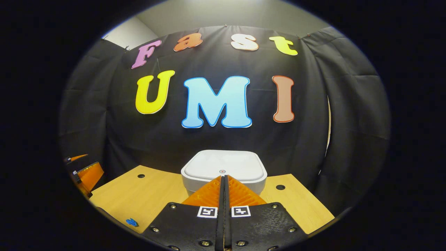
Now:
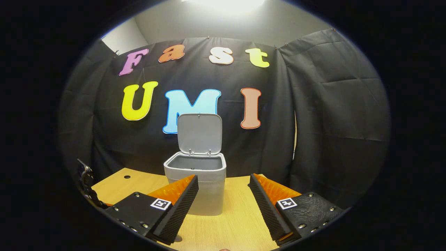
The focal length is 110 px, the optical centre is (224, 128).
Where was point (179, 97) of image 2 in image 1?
[200, 86]
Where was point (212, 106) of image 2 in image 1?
[240, 94]
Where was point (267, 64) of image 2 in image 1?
[295, 52]
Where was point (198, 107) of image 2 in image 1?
[223, 96]
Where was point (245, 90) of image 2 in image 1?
[276, 78]
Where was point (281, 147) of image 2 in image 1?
[314, 144]
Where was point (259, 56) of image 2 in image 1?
[284, 44]
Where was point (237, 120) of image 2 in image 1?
[269, 112]
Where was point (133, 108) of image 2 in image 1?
[148, 100]
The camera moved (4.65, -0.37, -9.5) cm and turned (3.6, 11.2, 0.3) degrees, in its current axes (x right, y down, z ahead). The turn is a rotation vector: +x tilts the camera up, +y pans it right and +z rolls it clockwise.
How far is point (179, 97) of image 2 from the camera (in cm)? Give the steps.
Same point in image 1: (200, 86)
Lens distortion: too large to triangulate
Depth ≈ 60.1 cm
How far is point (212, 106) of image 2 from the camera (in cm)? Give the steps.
Same point in image 1: (240, 94)
Lens distortion: too large to triangulate
Depth ≈ 62.7 cm
